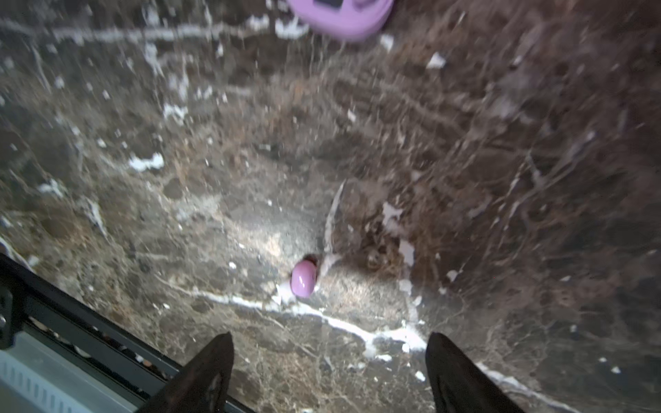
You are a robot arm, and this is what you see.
In the camera's frame, with x right, y down, z forward, what is the (x, y, z) position of the lilac earbud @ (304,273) in cm? -1.5, 3.4, 14.4
